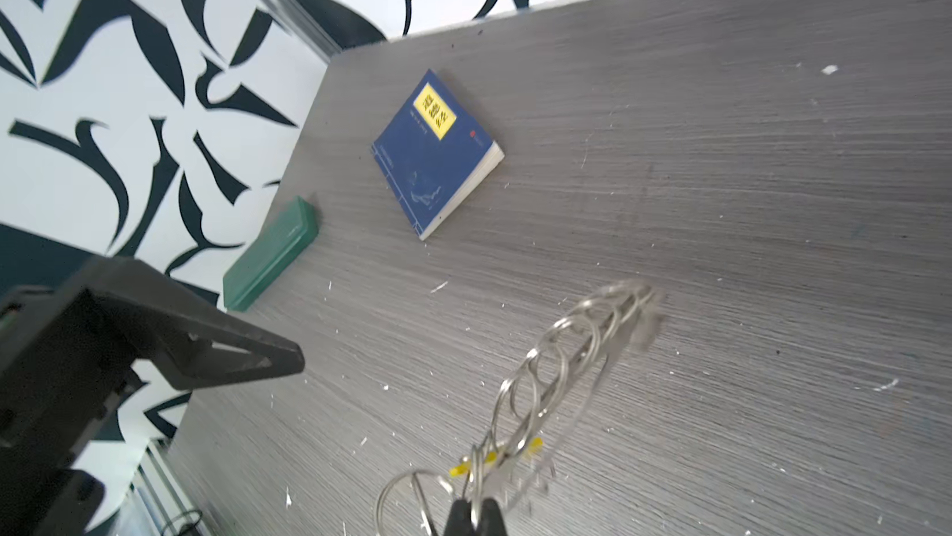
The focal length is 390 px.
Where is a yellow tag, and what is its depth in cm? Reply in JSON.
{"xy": [431, 107], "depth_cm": 49.0}
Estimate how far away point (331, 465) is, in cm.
43.0
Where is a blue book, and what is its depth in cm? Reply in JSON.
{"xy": [435, 153], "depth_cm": 46.1}
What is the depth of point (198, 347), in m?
0.188
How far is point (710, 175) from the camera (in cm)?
30.5
